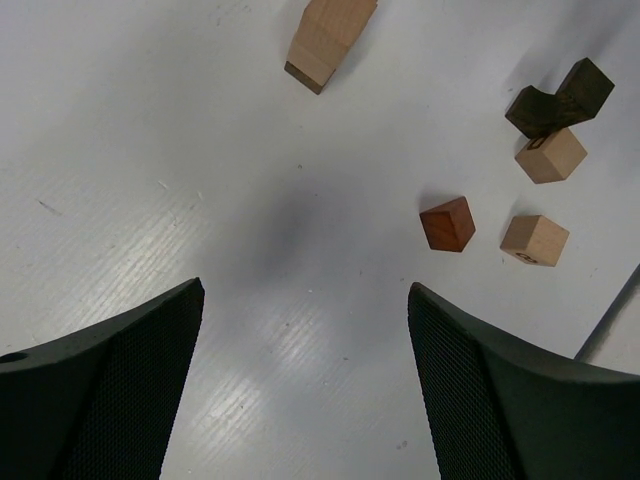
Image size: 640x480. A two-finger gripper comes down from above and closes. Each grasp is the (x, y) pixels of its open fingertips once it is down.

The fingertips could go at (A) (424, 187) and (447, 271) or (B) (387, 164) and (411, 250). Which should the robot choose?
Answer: A

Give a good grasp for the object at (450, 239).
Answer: [[441, 190], [463, 254]]

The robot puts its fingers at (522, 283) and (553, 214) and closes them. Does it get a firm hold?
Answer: Yes

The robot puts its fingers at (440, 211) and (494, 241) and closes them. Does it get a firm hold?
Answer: No

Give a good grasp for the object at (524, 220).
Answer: [[508, 269], [543, 212]]

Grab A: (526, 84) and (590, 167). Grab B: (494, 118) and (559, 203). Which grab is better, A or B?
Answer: A

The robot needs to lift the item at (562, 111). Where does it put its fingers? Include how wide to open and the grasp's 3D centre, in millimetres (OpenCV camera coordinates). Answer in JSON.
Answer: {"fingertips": [[543, 67], [577, 182]], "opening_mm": 89, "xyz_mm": [180, -87, 288]}

